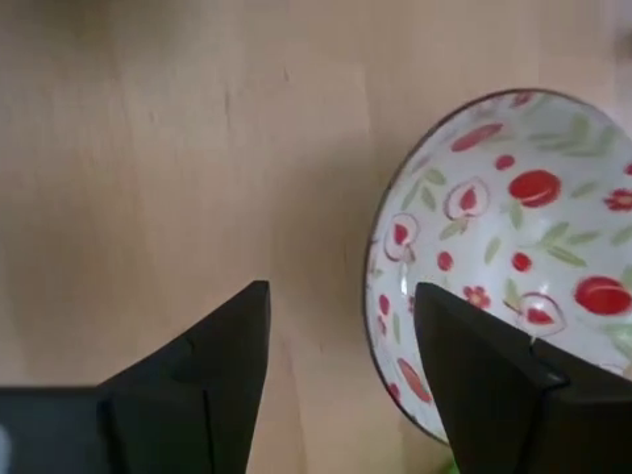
Depth estimate for the point at [142, 200], please.
6.0 inches
Please tell me the depth of the point at [116, 332] as seen from the camera.
6.0 inches
What's the as-the-crow-flies distance from the point at [116, 332] to the point at [142, 200]?
1.9 inches
Looking at this photo, what's the depth of the point at [210, 207]?
6.3 inches
From the camera, how far is the point at [166, 329]?
6.2 inches
Check if the point at [402, 50] is closer to camera than the point at [105, 179]. Reply YES or NO.
NO
